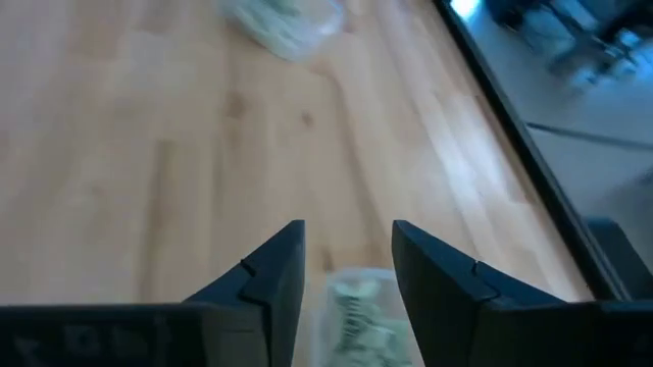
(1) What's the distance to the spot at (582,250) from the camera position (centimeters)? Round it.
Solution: Roughly 34 cm.
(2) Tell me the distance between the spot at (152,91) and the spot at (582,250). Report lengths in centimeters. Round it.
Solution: roughly 44 cm
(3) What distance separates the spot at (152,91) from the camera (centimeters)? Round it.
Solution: I'd say 28 cm.
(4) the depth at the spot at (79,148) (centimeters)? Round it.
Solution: I'd estimate 23 cm.
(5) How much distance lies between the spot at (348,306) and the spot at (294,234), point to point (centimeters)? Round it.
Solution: Just about 11 cm.
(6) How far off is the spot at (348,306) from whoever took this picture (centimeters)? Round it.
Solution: The spot at (348,306) sits about 18 cm away.
